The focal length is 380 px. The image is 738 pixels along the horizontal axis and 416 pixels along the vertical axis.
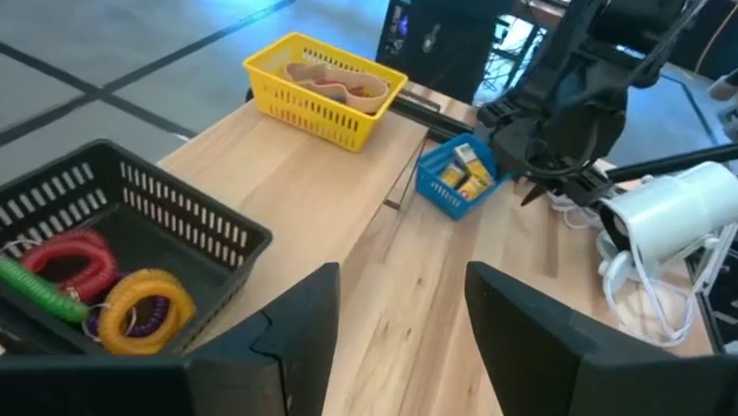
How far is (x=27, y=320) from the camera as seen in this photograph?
205 mm

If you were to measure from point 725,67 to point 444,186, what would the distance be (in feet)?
15.286

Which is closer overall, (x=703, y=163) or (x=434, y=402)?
(x=434, y=402)

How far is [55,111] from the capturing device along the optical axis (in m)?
1.747

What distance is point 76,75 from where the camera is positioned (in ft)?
6.390

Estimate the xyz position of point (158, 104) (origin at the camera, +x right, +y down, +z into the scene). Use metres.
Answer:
(-1.070, -0.529, 1.937)

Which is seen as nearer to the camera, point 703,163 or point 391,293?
point 391,293

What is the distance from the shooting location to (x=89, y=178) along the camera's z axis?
278mm

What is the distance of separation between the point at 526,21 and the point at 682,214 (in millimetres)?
1447

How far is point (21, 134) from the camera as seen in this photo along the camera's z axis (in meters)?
1.612

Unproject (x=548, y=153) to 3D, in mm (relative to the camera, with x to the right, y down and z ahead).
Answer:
(195, -59, 409)

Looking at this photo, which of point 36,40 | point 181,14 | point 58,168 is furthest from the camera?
point 181,14

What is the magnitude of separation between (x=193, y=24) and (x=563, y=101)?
2.848m

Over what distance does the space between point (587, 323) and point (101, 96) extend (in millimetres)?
2342

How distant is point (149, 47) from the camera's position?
2.268 metres

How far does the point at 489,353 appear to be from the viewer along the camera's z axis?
0.090 m

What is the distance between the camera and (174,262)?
0.281 m
